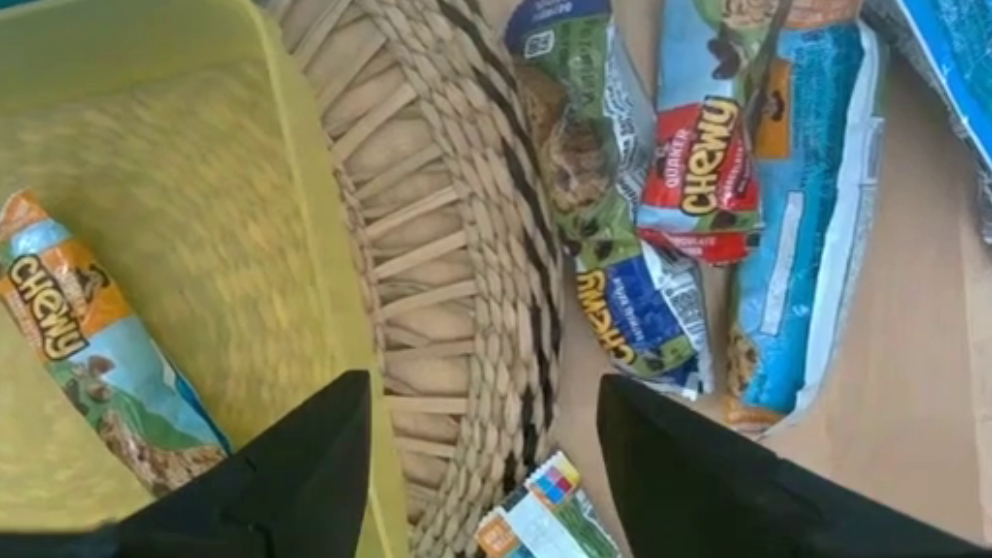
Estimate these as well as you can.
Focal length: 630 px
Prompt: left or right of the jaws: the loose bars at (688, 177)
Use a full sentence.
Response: In this image, the loose bars at (688, 177) sits on the gripper's right.

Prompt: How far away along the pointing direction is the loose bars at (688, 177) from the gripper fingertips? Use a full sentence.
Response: The along-axis distance from the fingertips to the loose bars at (688, 177) works out to 0.086 m.

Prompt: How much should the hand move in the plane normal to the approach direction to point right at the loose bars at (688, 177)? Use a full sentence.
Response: It's 0.065 m right and 0.024 m up in the gripper's frame.

